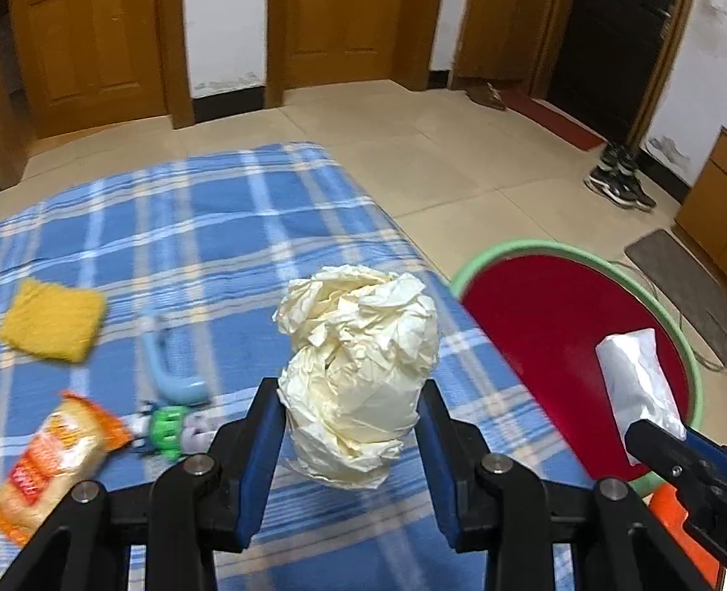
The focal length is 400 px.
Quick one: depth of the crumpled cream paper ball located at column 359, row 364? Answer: ~10.2 centimetres
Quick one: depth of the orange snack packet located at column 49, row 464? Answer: ~13.6 centimetres
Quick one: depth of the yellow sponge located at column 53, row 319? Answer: ~19.9 centimetres
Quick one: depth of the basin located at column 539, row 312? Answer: ~39.4 centimetres
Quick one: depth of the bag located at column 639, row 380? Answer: ~16.1 centimetres
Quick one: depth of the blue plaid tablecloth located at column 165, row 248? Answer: ~26.9 centimetres
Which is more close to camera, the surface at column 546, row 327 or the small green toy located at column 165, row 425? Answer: the small green toy located at column 165, row 425
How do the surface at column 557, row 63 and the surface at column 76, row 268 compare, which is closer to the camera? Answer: the surface at column 76, row 268
